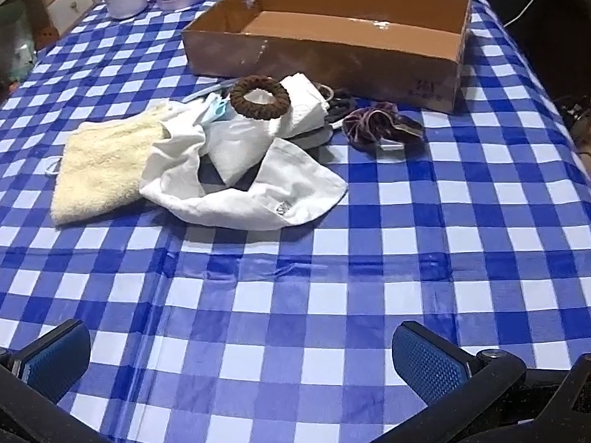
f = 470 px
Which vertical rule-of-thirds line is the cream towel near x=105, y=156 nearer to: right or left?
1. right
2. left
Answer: 2.
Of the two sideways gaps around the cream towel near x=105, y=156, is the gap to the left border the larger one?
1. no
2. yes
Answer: 1.
